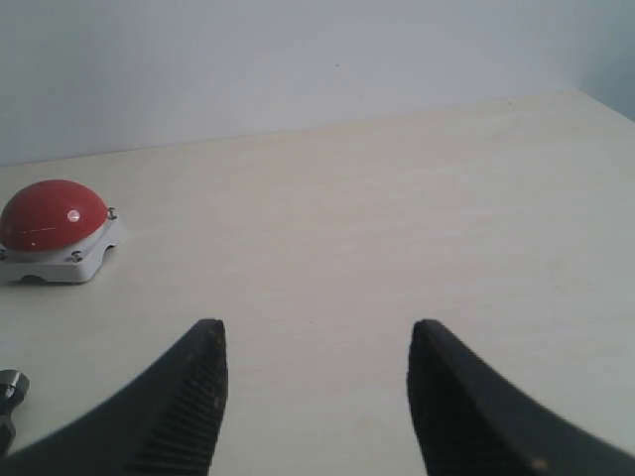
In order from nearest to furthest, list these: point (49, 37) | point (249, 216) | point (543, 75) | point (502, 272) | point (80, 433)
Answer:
point (80, 433), point (502, 272), point (249, 216), point (49, 37), point (543, 75)

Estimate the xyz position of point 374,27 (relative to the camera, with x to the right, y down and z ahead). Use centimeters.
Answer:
(7.2, -23.2, 59.8)

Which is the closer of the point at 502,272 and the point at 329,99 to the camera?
the point at 502,272

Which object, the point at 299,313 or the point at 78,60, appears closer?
the point at 299,313

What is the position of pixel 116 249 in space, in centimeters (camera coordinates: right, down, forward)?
(-19.4, 3.1, 48.0)

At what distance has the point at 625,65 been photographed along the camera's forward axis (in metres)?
0.654

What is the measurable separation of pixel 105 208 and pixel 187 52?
0.234m

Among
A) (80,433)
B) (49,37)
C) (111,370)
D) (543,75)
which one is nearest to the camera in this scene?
(80,433)

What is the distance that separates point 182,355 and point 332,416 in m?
0.227

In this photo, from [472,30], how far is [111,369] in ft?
1.793

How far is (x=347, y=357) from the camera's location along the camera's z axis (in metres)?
0.336

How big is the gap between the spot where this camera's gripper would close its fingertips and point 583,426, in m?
0.228

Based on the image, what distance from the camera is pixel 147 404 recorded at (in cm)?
7.9

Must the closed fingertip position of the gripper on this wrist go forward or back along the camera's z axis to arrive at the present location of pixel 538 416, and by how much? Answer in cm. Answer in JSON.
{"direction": "back", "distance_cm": 4.3}

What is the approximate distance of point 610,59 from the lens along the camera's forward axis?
2.124ft

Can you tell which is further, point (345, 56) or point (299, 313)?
point (345, 56)

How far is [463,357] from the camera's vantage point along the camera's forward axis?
0.096m

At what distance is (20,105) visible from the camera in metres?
0.622

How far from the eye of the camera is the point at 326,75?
629 mm

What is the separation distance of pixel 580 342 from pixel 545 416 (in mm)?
286

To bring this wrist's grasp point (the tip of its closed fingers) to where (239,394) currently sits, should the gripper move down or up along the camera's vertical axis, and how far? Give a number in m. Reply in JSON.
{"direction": "down", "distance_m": 0.081}

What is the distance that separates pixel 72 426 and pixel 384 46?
23.83 inches

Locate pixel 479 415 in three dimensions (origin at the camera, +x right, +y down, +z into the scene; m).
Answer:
(0.026, 0.031, 0.077)

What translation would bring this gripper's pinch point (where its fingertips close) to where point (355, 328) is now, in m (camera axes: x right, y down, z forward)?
(0.028, 0.047, 0.237)

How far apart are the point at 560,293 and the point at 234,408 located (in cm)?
24.5

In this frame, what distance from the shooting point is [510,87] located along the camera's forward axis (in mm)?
660

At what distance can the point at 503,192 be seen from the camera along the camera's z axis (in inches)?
19.11
